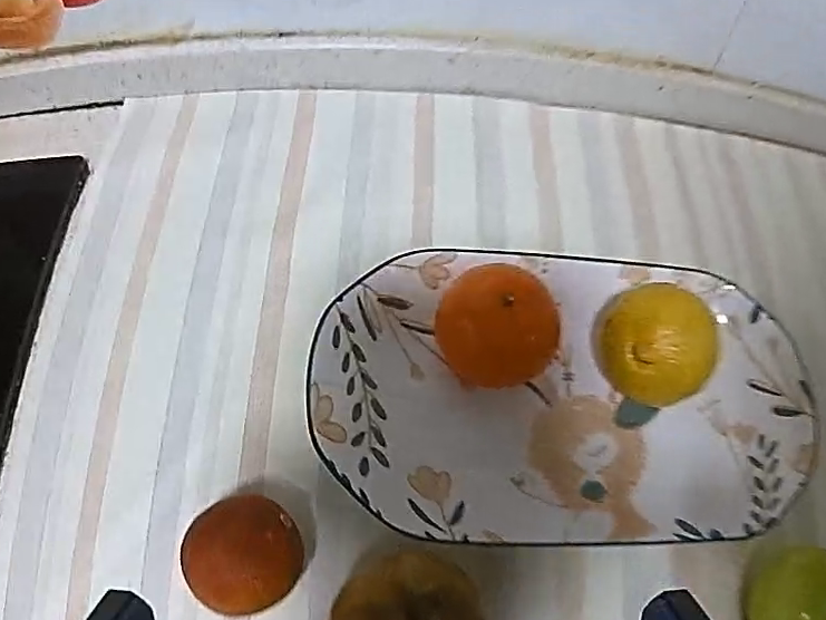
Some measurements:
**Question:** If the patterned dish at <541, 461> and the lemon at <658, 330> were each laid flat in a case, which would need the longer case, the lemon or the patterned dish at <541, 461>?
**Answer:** The patterned dish.

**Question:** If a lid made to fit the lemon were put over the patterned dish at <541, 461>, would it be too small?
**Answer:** Yes.

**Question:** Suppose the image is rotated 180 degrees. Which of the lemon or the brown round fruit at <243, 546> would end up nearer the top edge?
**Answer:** The brown round fruit.

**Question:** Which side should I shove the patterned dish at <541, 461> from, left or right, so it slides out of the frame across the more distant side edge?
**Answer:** Right.

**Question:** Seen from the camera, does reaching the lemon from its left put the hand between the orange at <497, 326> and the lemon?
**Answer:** Yes.

